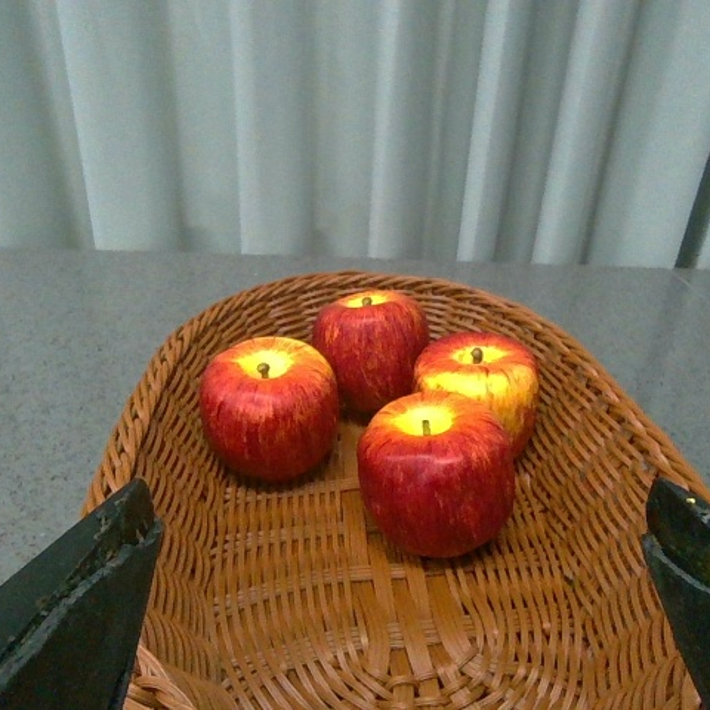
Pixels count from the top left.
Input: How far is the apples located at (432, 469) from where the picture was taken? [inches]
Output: 9.5 in
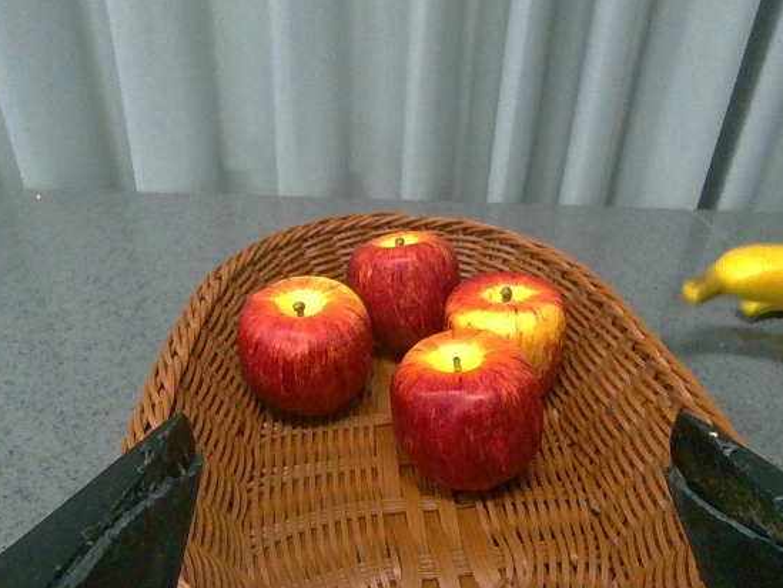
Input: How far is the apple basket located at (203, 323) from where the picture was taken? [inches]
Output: 11.7 in
